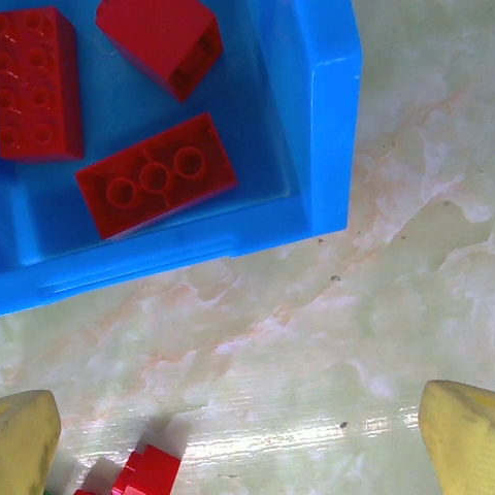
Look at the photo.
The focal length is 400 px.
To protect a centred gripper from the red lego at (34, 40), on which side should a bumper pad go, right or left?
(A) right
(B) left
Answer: B
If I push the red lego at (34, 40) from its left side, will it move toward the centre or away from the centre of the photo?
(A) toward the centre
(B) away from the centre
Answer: A
